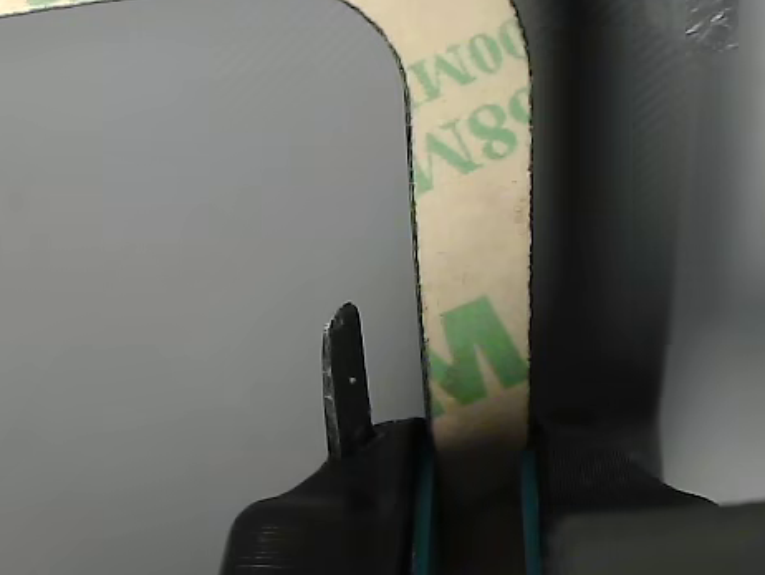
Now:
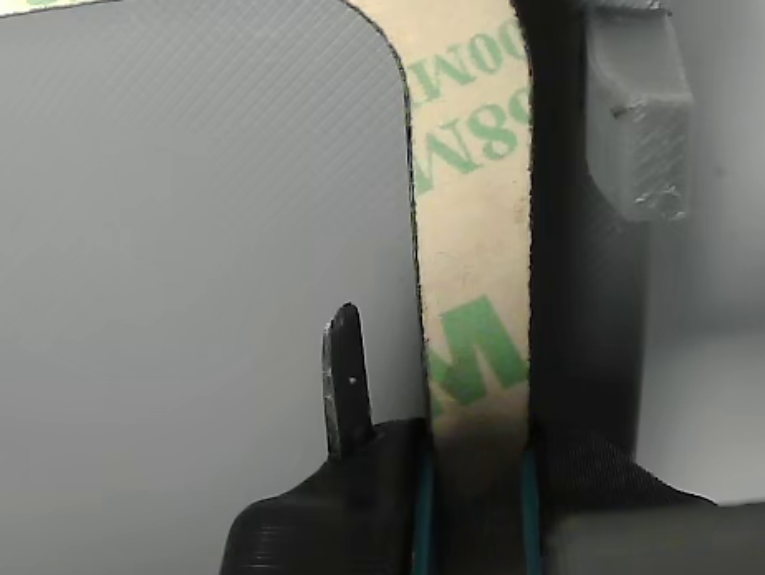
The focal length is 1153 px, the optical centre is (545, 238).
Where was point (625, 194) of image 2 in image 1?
[677, 26]
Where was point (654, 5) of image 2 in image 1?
out of view
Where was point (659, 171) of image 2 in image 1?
[712, 2]
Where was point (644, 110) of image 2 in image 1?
out of view
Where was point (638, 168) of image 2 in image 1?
out of view
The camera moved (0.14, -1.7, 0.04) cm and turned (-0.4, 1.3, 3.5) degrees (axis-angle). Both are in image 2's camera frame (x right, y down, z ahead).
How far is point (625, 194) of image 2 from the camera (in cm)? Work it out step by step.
Same point in image 1: (677, 26)
Lens distortion: small
With the camera's turn undone = (677, 26) rotated by (0.4, -1.3, -3.5) degrees = (637, 11)
Disparity in y = 11 - 194 = -183 px
Pixels from centre = 11 - 238 = -227 px
Depth = (focal length * move down - pixels from centre * move ahead) / disparity = (1153 * (-1.7) - (-227) * 0.04) / (-183) = (-1960.1 - (-9.08)) / (-183) = -1951.02 / (-183) = 10.7 cm
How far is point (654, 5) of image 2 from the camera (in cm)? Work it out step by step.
Same point in image 1: out of view, so can't triangulate
Depth ≈ 11.5 cm
